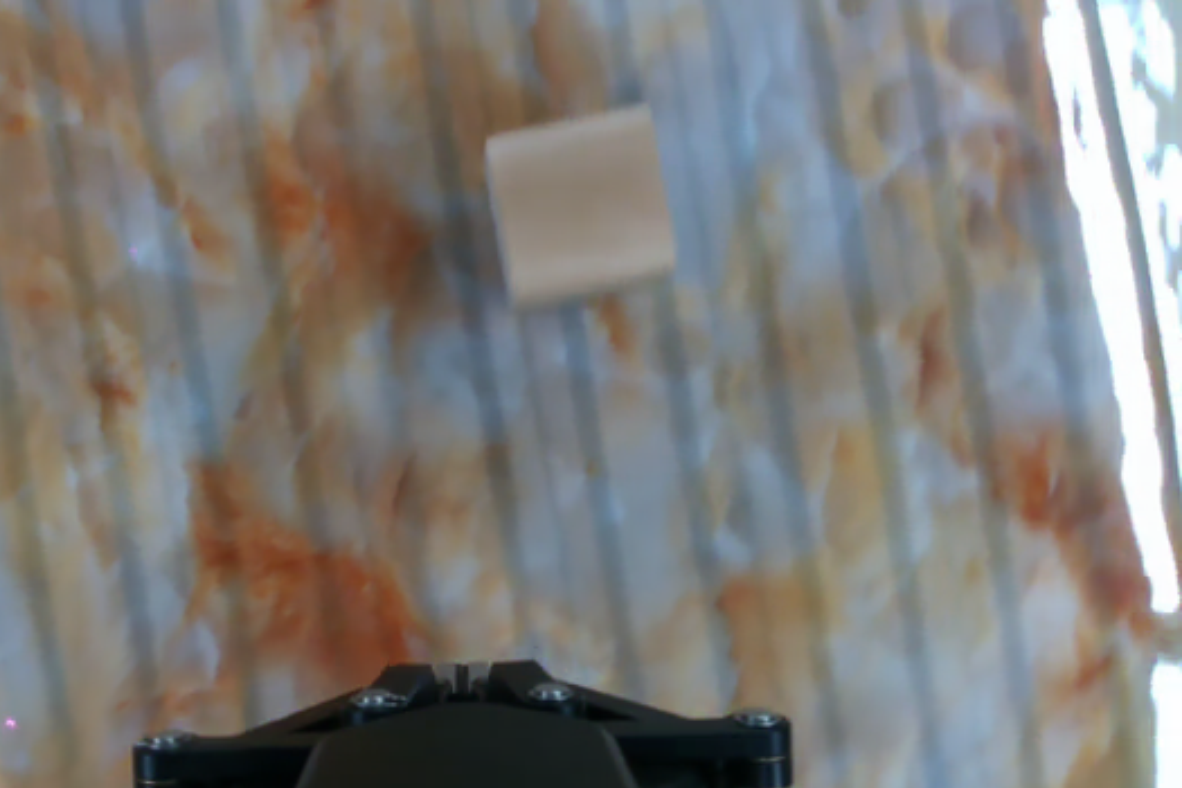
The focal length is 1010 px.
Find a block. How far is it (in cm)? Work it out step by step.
Position in the image: (575, 169)
Opposite edges: (495, 224), (665, 191)
Span in pixels = sqrt((665 - 495)^2 + (224 - 191)^2) = 173 px
Real span: about 6.3 cm
Distance from the camera = focal length * real span / span in pixels = 1010 * 6.3 / 173 = 36.8 cm
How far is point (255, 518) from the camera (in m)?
0.43
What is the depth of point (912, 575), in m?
0.43
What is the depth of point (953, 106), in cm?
42.4
